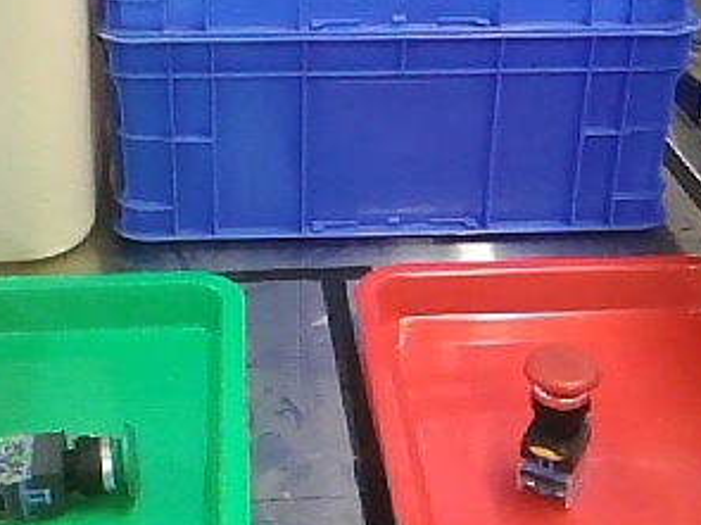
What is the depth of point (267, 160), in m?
0.84
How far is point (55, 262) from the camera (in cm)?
84.4
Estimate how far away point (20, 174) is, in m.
0.80
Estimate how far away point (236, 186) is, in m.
0.85
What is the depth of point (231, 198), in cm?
85.6
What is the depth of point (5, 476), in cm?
60.7
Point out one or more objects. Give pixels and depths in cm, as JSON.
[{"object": "green mushroom push button", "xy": [24, 473], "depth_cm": 60.6}, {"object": "red mushroom push button", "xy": [561, 378], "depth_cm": 59.6}]
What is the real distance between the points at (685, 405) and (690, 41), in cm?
26.3
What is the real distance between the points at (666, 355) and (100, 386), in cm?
35.8
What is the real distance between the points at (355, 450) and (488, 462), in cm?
7.5
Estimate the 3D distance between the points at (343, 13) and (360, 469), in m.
0.32
